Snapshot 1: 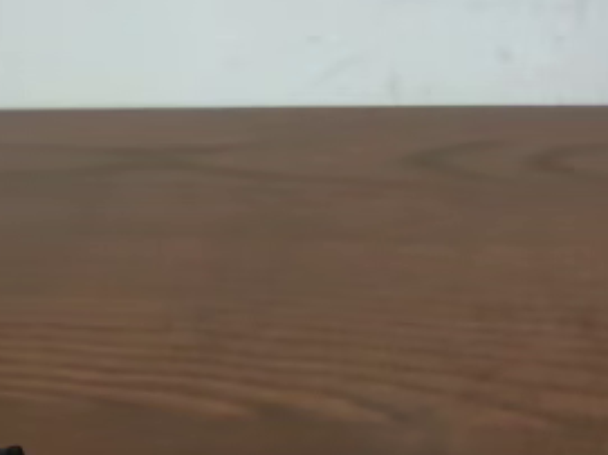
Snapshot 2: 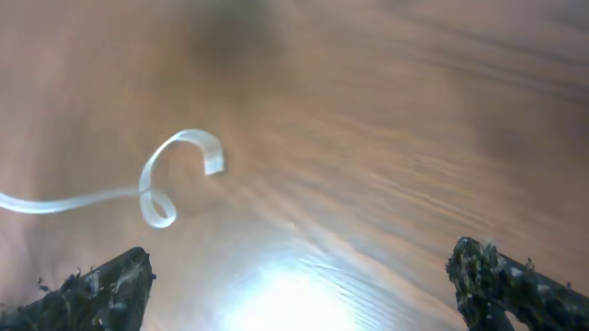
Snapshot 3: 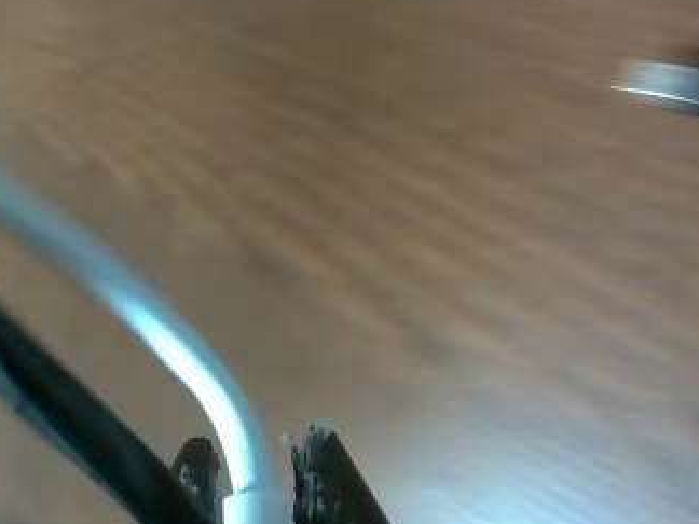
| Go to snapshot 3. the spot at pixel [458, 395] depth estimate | 25.0 centimeters |
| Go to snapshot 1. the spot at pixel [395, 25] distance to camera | 57.4 centimeters |
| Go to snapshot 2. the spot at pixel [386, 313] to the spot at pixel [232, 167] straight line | 20.8 centimeters |
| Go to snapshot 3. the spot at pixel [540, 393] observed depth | 23.6 centimeters |
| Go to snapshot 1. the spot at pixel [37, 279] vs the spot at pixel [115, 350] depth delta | 6.3 centimeters |
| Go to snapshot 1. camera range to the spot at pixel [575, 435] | 29.5 centimeters |
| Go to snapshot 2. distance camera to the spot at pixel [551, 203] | 22.0 centimeters |
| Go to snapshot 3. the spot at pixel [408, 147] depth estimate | 27.1 centimeters |
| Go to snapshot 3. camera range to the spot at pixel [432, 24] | 27.1 centimeters |
